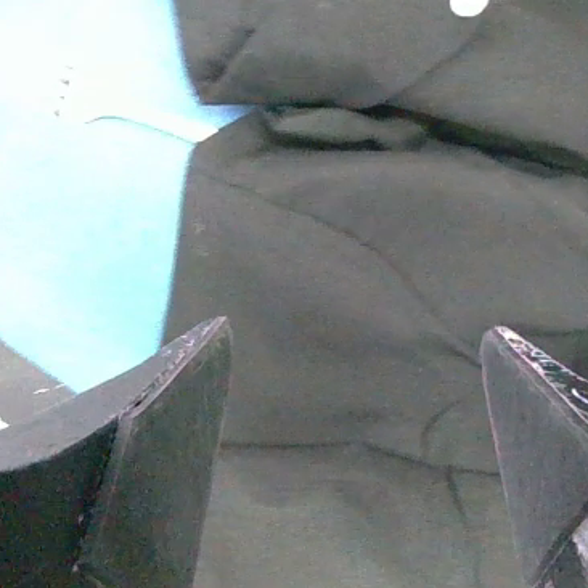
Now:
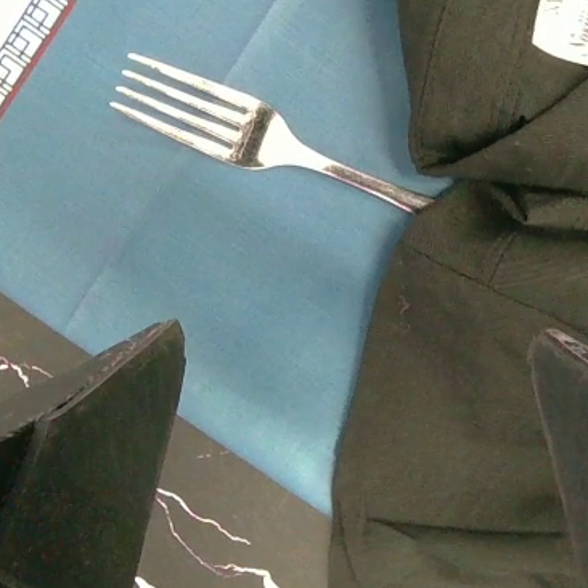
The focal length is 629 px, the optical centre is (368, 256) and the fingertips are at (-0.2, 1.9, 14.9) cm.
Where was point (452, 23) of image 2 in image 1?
out of view
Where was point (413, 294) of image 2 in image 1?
[208, 217]
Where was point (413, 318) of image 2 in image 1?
[210, 241]
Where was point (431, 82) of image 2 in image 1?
[190, 14]
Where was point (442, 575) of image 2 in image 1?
[259, 494]
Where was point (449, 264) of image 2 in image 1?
[236, 186]
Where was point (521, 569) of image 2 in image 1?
[320, 478]
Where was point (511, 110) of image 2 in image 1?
[243, 24]
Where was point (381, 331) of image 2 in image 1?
[185, 257]
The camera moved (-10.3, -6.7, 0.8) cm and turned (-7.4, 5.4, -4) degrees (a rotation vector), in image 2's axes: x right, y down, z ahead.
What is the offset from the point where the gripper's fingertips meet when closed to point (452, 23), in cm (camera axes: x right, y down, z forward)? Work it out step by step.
Same point in image 1: out of view, so can't triangulate
Depth ~ 19.5 cm
Right of the camera = (x - centre x) * depth / focal length = (452 - 368) * 19.5 / 629 = 2.6 cm
Down from the camera = (y - centre y) * depth / focal length = (23 - 256) * 19.5 / 629 = -7.2 cm
Offset = (right, down, depth) - fingertips = (2.6, -7.2, 19.5) - (-0.2, 1.9, 14.9) = (2.8, -9.1, 4.6) cm
Would closing now pinch that exact spot? no
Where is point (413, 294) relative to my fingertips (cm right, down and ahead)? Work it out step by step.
Same point in image 1: (208, 217)
Lens distortion: small
With the camera's turn undone = (208, 217) rotated by (7.4, -5.4, 4) degrees = (146, 118)
Shift in x = 146 - 413 = -267 px
Pixels from centre = 146 - 368 = -222 px
Depth = (focal length * move right - pixels from centre * move ahead) / shift = (629 * (-10.3) - (-222) * 0.8) / (-267) = (-6478.7 - (-177.6)) / (-267) = -6301.1 / (-267) = 23.6 cm
Right of the camera = (x - centre x) * depth / focal length = (413 - 368) * 23.6 / 629 = 1.7 cm
Down from the camera = (y - centre y) * depth / focal length = (294 - 256) * 23.6 / 629 = 1.4 cm
Offset = (right, down, depth) - fingertips = (1.7, 1.4, 23.6) - (-0.2, 1.9, 14.9) = (1.9, -0.5, 8.7) cm
Would closing now pinch that exact spot? no
